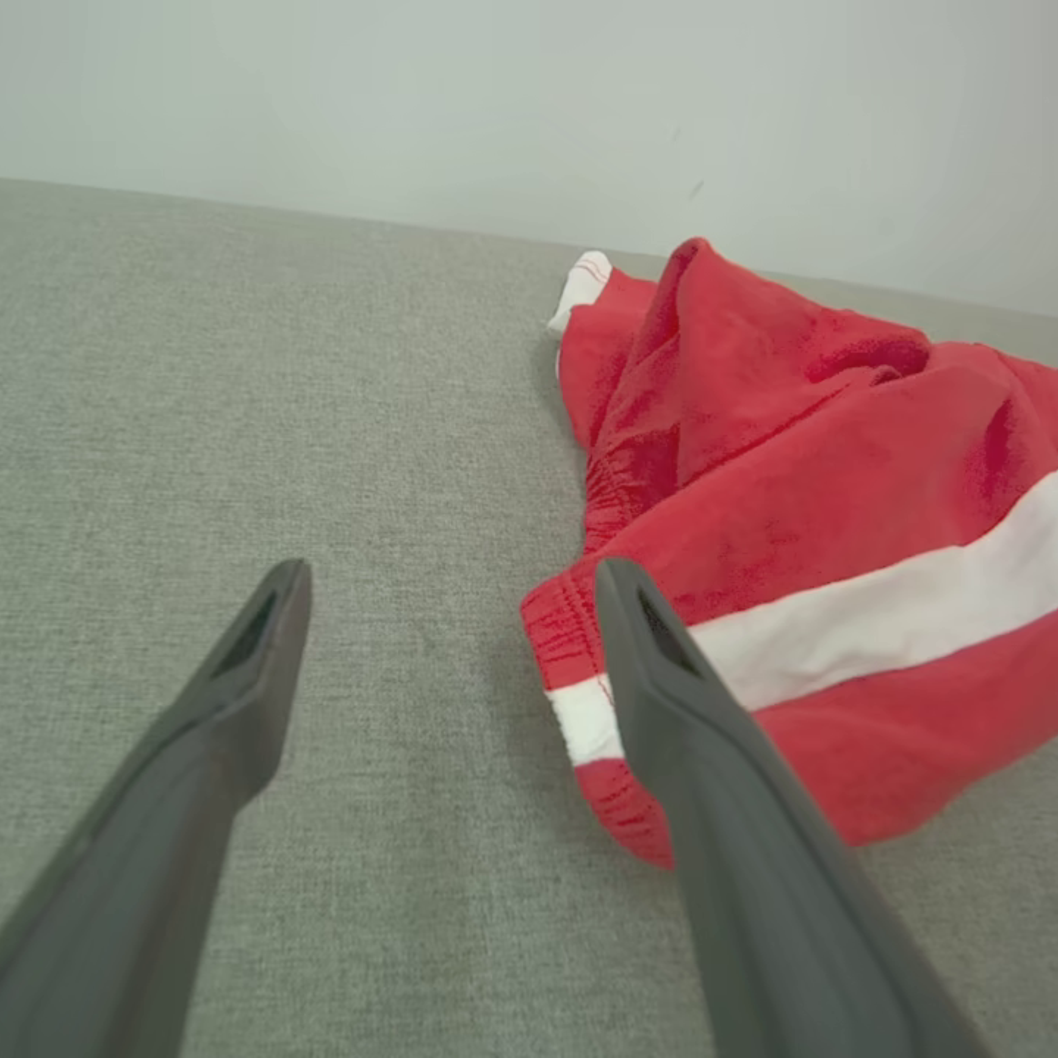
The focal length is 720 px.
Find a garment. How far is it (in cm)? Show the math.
Location: (911, 585)
Endpoints: (700, 241), (951, 797)
Size in the image = √((951 - 700)² + (797 - 241)²) = 610 px
Physical size ≈ 15.5 cm
Distance from the camera = focal length × physical size / size in the image = 720 × 15.5 / 610 = 18.3 cm
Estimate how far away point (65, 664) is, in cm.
16.8
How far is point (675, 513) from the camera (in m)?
0.163
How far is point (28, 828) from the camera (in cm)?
14.3
